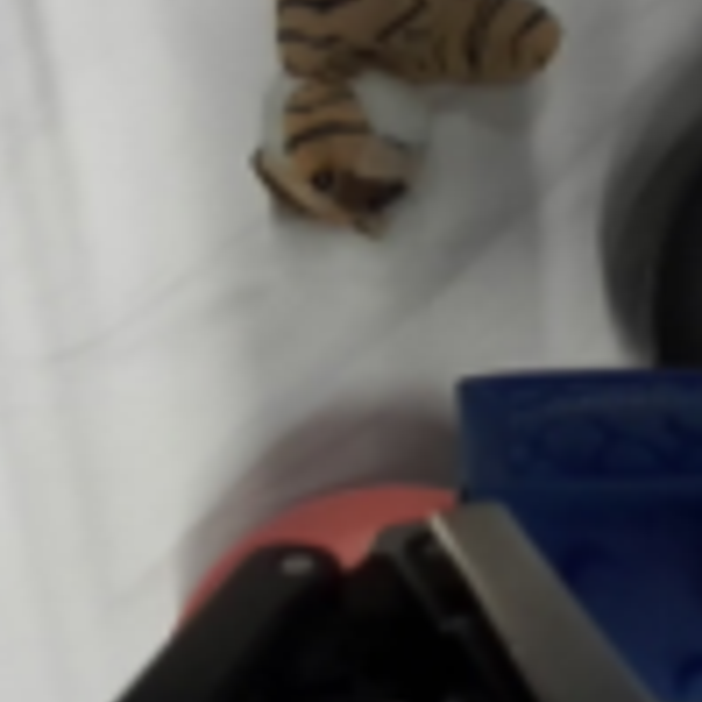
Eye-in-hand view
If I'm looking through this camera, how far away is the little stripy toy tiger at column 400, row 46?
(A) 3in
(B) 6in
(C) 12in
(C)
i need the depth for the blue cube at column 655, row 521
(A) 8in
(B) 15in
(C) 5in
(C)
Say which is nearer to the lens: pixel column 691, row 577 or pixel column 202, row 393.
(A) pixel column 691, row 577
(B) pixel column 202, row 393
(A)
